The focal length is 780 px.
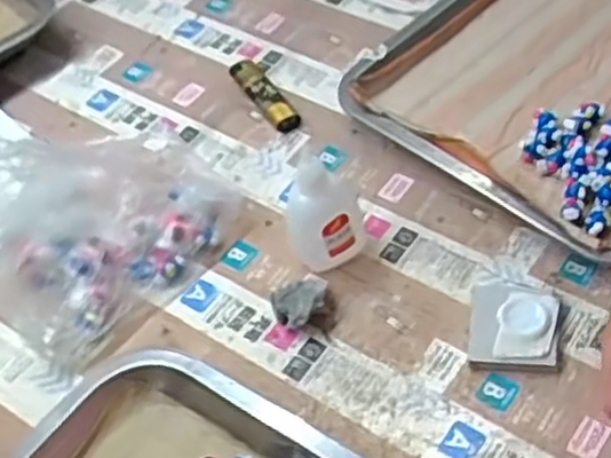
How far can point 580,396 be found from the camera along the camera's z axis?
0.399 metres

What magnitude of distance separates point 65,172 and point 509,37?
0.331m

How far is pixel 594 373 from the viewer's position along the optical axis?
0.406 m

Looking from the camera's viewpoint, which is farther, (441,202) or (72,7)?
(72,7)

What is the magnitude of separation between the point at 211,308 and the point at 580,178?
0.789 ft

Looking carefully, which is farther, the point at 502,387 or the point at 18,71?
the point at 18,71

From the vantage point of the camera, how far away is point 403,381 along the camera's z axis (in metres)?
0.431

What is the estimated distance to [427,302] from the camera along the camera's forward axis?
1.508 ft

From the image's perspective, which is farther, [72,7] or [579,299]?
[72,7]

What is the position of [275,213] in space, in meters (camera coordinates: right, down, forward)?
(-0.018, -0.009, 0.527)

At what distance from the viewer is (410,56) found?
56.7 centimetres

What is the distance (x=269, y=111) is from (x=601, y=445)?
32.4 centimetres

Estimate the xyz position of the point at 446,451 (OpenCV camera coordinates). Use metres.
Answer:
(0.074, 0.116, 0.397)

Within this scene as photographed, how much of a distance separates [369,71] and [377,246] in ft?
0.445

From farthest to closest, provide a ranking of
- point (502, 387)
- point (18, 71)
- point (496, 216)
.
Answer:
point (18, 71) > point (496, 216) > point (502, 387)

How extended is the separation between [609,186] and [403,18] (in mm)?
228

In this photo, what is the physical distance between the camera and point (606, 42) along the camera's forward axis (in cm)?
55.6

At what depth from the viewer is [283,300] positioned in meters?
0.460

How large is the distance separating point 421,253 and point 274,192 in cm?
11.5

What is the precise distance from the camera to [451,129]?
528mm

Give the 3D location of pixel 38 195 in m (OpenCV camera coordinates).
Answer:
(-0.146, -0.017, 0.477)

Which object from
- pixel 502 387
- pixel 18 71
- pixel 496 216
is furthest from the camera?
pixel 18 71

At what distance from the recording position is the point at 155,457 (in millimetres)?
431
